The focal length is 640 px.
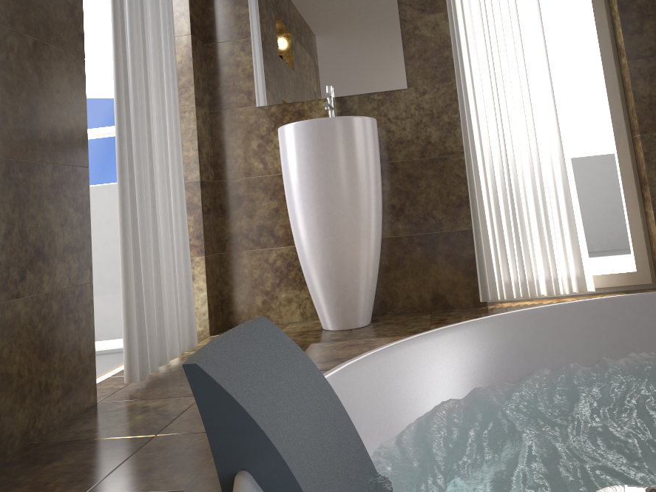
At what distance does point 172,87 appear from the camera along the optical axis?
8.69 ft

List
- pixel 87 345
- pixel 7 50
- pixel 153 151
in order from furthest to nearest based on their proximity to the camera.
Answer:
pixel 153 151, pixel 87 345, pixel 7 50

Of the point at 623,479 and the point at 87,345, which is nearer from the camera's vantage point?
the point at 623,479

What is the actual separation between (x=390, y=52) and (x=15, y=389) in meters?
2.16

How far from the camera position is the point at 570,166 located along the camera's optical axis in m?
2.96

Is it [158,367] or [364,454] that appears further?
[158,367]

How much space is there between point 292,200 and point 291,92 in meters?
0.65

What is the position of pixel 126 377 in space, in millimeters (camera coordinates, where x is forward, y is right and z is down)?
(2200, -644, 407)

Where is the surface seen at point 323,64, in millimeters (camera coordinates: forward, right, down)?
(3110, -25, -899)

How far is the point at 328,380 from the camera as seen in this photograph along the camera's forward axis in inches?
47.2

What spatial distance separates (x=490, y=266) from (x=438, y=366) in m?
1.64

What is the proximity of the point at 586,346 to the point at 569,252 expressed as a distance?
4.87ft

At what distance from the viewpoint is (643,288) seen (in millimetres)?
3071

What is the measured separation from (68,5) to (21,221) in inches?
28.5

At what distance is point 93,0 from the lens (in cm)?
300

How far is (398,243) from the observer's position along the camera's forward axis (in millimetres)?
3116

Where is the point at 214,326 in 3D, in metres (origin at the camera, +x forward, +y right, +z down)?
(3.15, -0.53, 0.36)

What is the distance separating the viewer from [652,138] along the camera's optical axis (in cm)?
290

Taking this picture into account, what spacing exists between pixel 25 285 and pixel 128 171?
0.58 metres

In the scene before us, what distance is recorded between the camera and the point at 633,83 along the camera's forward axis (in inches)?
114

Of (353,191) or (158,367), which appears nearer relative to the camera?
(158,367)

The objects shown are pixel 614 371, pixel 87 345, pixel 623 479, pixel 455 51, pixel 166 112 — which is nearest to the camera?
pixel 623 479

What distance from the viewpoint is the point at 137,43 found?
2.32 meters
